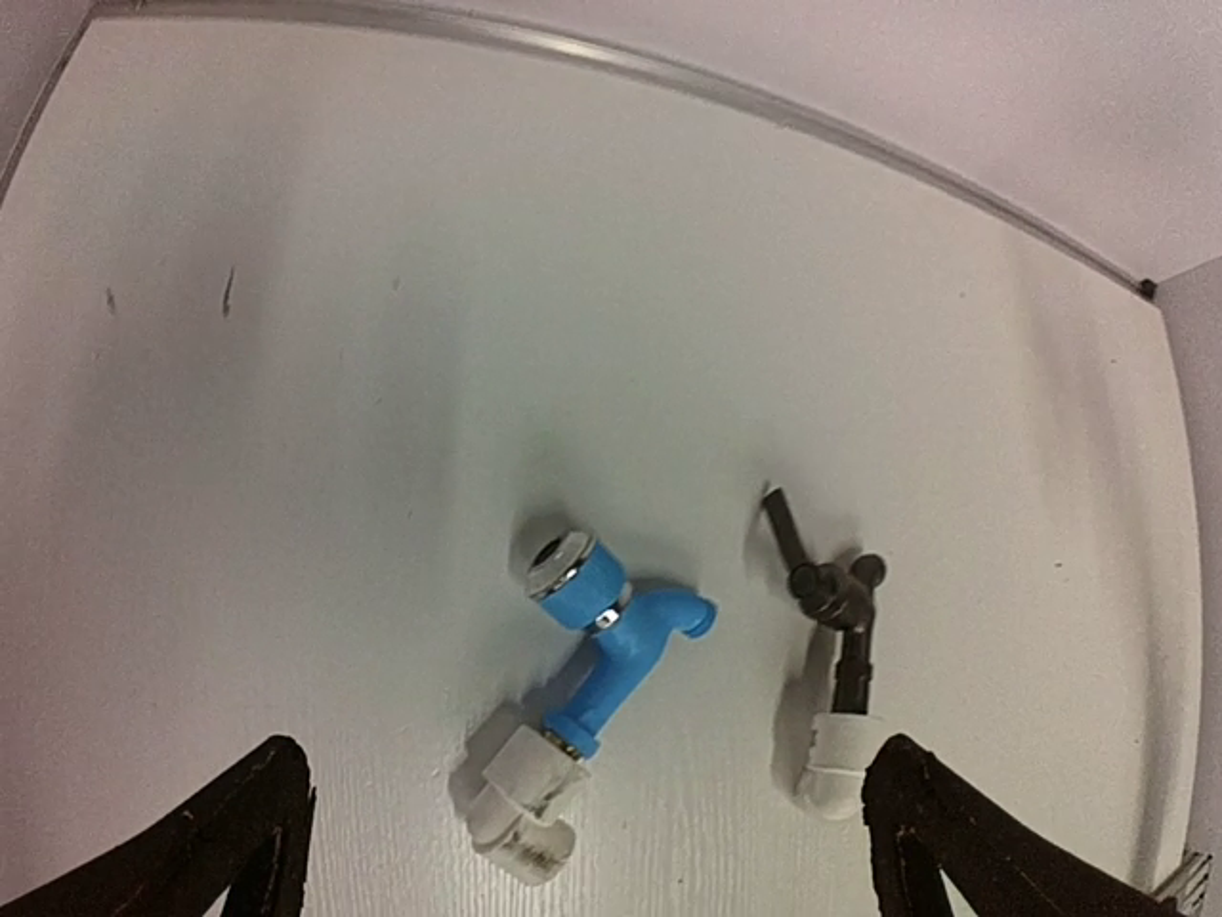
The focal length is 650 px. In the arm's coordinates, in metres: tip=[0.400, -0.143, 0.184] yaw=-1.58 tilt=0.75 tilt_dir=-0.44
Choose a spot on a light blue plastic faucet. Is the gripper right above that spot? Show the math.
Light blue plastic faucet: pixel (579, 583)
Spot straight below the gripper: (440, 659)
Error right in the image ~ 0.051 m
Error up in the image ~ 0.033 m
Image right, in the arm's axes = (cos(yaw), sin(yaw)) = (cos(-1.58), sin(-1.58)) = (-0.009, -1.000)
Image up, in the arm's axes = (-sin(yaw), cos(yaw)) = (1.000, -0.009)
Move = error right * image right + error up * image up = 0.051 * (-0.009, -1.000) + 0.033 * (1.000, -0.009) = (0.033, -0.051) m
Goal = tip + move = (0.400, -0.143) + (0.033, -0.051) = (0.433, -0.194) m
Distance to move = sqrt(0.033**2 + (-0.051)**2) = 0.061 m
Lined up (within 0.02 m)? 0.061 >= 0.02, so no
